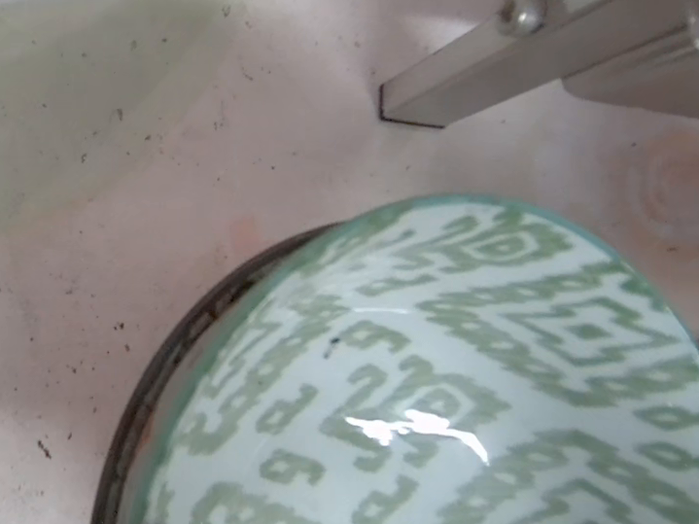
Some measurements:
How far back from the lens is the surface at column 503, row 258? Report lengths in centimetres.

Approx. 13.8 cm

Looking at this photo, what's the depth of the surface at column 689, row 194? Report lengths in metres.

Approx. 0.241 m

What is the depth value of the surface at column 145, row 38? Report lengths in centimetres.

Approx. 16.5 cm

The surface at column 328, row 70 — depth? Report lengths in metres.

Approx. 0.189 m

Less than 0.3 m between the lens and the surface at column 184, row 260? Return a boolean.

True

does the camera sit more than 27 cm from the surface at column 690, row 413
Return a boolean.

False

